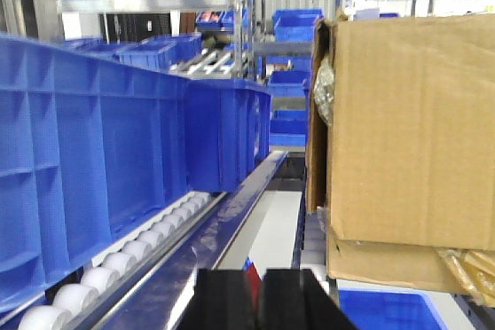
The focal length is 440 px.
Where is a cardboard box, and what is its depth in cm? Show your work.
Pixel: (428, 152)
Endpoints: (422, 19), (422, 287)
Span in pixels = 287 - 19 = 268 px
Physical span ≈ 19.5 cm
Distance = focal length · physical span / span in pixels = 440 · 19.5 / 268 = 32.0 cm
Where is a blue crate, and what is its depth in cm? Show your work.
Pixel: (228, 112)
Endpoints: (227, 80), (227, 190)
Span in pixels = 190 - 80 = 110 px
Physical span ≈ 16.7 cm
Distance = focal length · physical span / span in pixels = 440 · 16.7 / 110 = 66.8 cm
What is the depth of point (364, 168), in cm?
32.4
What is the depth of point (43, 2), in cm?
89.8
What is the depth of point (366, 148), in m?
0.322
